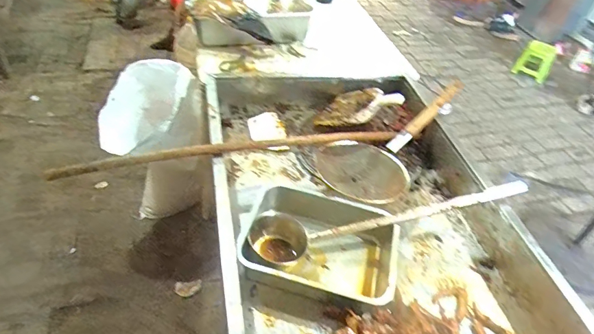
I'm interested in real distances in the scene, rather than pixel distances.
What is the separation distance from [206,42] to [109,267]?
3.609ft

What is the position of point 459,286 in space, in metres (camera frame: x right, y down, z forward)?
(0.442, 0.325, 1.112)

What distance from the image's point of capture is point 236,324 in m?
0.80

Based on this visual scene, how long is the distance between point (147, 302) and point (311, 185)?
37.09 inches

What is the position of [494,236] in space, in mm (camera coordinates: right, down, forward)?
(568, 198, 1177)

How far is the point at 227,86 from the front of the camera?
1446 mm

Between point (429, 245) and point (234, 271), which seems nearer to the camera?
point (234, 271)

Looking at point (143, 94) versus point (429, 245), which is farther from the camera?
point (143, 94)

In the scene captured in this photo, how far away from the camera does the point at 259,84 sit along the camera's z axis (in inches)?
59.95

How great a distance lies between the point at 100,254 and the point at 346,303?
4.440ft

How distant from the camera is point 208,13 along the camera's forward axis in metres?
1.54

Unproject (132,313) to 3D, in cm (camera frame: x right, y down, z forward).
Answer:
(-68.1, 60.4, 167.0)

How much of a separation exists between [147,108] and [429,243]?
120.7 centimetres

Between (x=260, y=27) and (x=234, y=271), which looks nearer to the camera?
(x=234, y=271)

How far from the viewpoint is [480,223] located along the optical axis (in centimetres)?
122.2

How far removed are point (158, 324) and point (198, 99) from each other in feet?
3.04

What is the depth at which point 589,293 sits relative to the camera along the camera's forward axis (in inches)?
73.61

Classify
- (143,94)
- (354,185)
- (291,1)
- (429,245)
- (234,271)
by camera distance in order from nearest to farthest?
1. (234,271)
2. (429,245)
3. (354,185)
4. (143,94)
5. (291,1)

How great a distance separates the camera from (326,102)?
1.62 m

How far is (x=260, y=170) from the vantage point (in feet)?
4.38

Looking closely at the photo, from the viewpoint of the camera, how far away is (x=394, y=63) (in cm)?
191.6

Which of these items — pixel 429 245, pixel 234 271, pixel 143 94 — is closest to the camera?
pixel 234 271

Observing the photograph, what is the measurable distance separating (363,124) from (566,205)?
5.644ft
